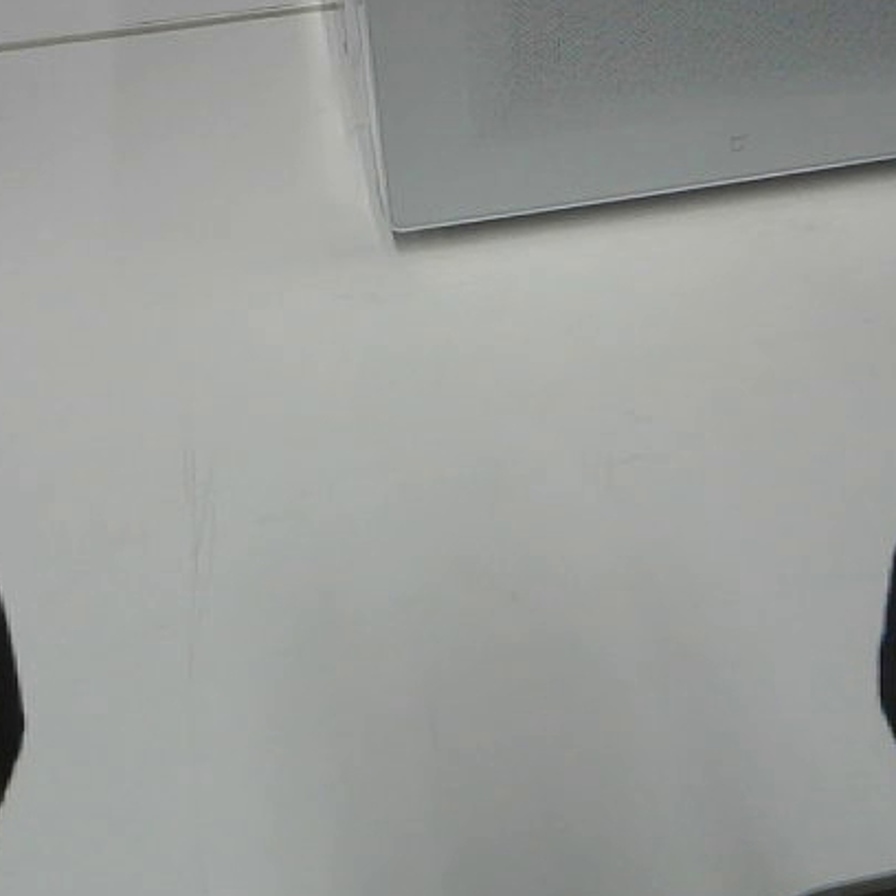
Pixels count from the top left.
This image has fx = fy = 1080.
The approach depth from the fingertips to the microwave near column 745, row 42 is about 39.6 cm.
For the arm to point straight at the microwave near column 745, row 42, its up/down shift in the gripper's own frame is 3.6 cm up.
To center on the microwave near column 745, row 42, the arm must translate right.
